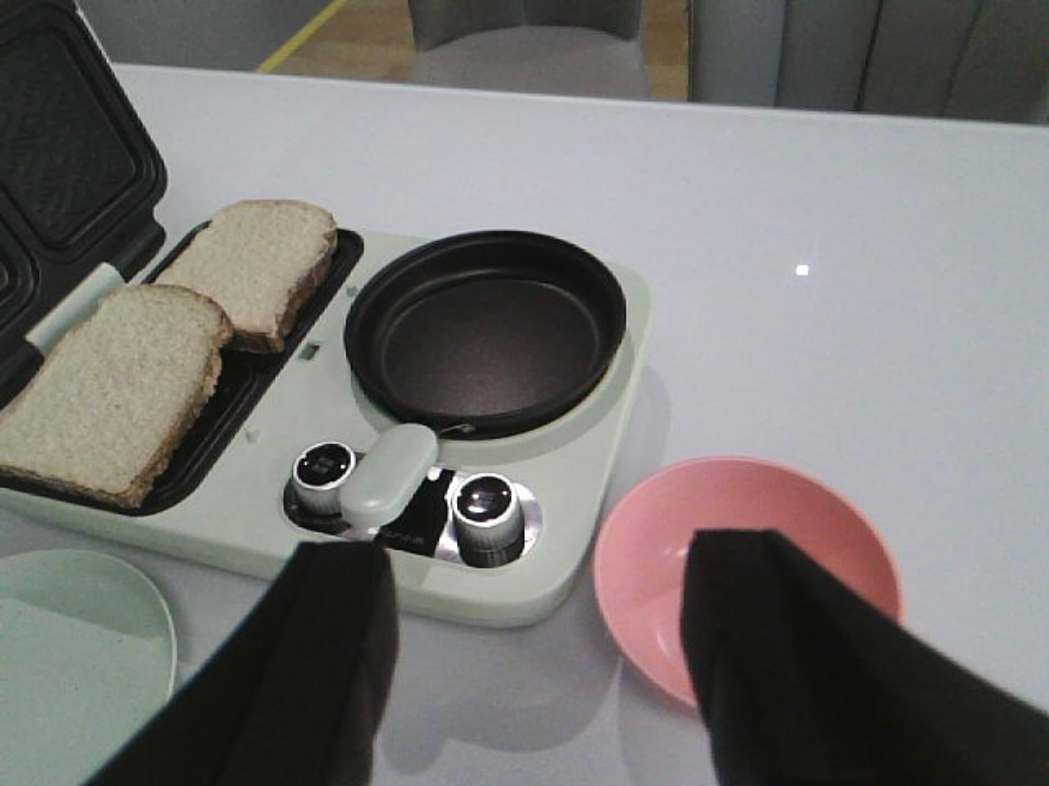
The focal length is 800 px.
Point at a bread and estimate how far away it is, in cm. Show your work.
Pixel: (95, 424)
Edges: (53, 487), (177, 287)
Apparent size = √((177 − 53)² + (487 − 287)²) = 235 px
True size ≈ 13.6 cm
Distance = focal length × true size / apparent size = 800 × 13.6 / 235 = 46.3 cm
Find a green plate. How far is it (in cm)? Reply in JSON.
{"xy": [86, 623], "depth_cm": 43.2}
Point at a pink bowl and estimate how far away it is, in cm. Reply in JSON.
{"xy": [694, 495], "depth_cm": 40.8}
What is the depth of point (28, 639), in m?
0.428
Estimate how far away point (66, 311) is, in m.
0.514
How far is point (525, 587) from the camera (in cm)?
36.8
